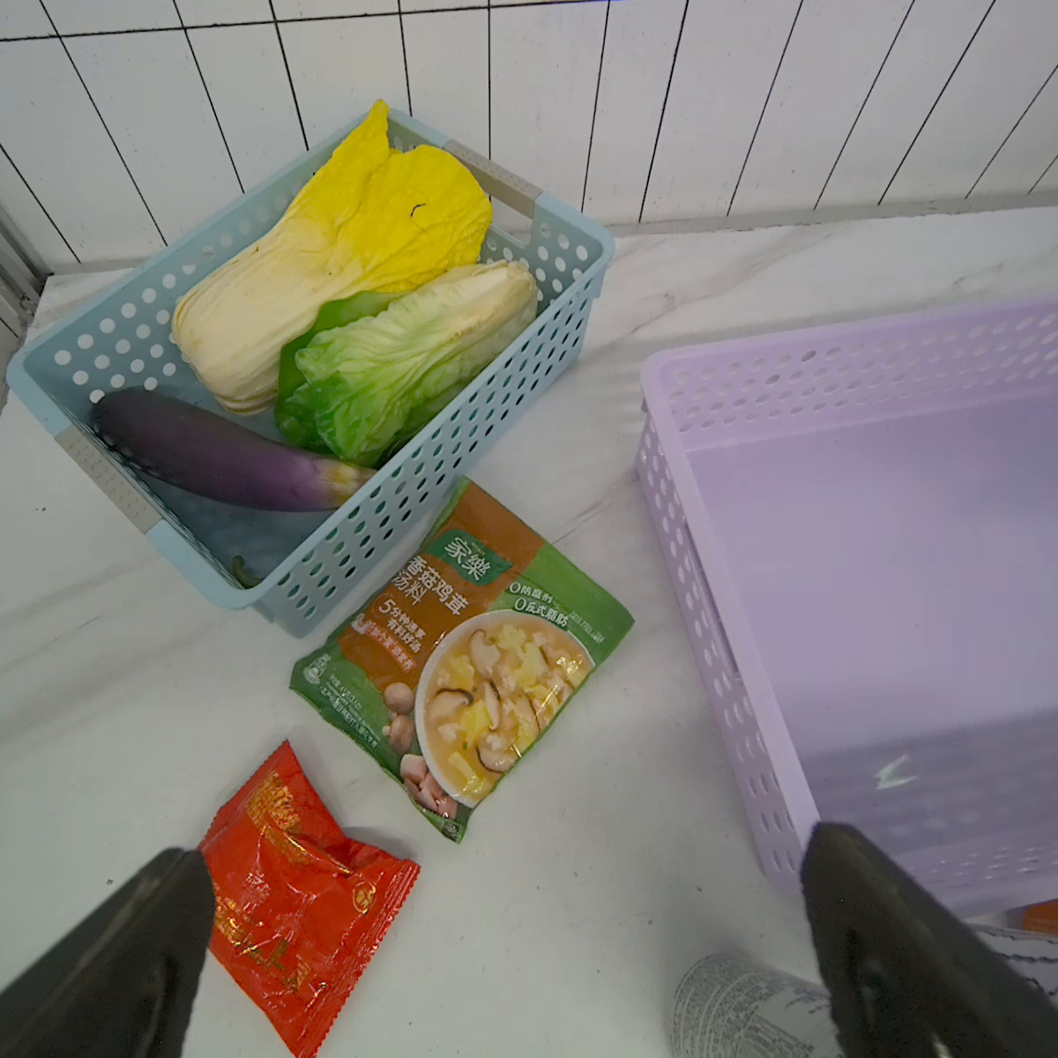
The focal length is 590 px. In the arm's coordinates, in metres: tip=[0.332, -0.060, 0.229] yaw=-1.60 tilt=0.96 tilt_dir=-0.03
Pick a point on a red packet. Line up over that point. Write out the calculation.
Red packet: pixel (303, 906)
Going straight down, the gripper lands at: (469, 868)
Offset right in the image: about -0.074 m
Offset up in the image: about -0.015 m
Image right, in the arm's axes = (cos(yaw), sin(yaw)) = (cos(-1.60), sin(-1.60)) = (-0.029, -1.000)
Image up, in the arm's axes = (-sin(yaw), cos(yaw)) = (1.000, -0.029)
Move = offset right * image right + offset up * image up = -0.074 * (-0.029, -1.000) + (-0.015) * (1.000, -0.029) = (-0.013, 0.074) m
Target = tip + move = (0.332, -0.060) + (-0.013, 0.074) = (0.319, 0.014) m
Distance to move = sqrt((-0.013)^2 + 0.074^2) = 0.075 m
Lined up to begin with (within 0.02 m)? 0.075 >= 0.02, so no
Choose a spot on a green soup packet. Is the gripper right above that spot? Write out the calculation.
Green soup packet: pixel (468, 659)
Going straight down, the gripper lands at: (469, 868)
Offset right in the image: about 0.000 m
Offset up in the image: about 0.092 m
Image right, in the arm's axes = (cos(yaw), sin(yaw)) = (cos(-1.60), sin(-1.60)) = (-0.029, -1.000)
Image up, in the arm's axes = (-sin(yaw), cos(yaw)) = (1.000, -0.029)
Move = offset right * image right + offset up * image up = 0.000 * (-0.029, -1.000) + 0.092 * (1.000, -0.029) = (0.092, -0.003) m
Target = tip + move = (0.332, -0.060) + (0.092, -0.003) = (0.424, -0.063) m
Distance to move = sqrt(0.092^2 + (-0.003)^2) = 0.092 m
Lined up (within 0.02 m)? 0.092 >= 0.02, so no
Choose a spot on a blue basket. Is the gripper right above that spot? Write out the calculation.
Blue basket: pixel (418, 503)
Going straight down, the gripper lands at: (469, 868)
Offset right in the image: about -0.030 m
Offset up in the image: about 0.176 m
Image right, in the arm's axes = (cos(yaw), sin(yaw)) = (cos(-1.60), sin(-1.60)) = (-0.029, -1.000)
Image up, in the arm's axes = (-sin(yaw), cos(yaw)) = (1.000, -0.029)
Move = offset right * image right + offset up * image up = -0.030 * (-0.029, -1.000) + 0.176 * (1.000, -0.029) = (0.177, 0.025) m
Target = tip + move = (0.332, -0.060) + (0.177, 0.025) = (0.509, -0.035) m
Distance to move = sqrt(0.177^2 + 0.025^2) = 0.179 m
Lined up (within 0.02 m)? 0.179 >= 0.02, so no
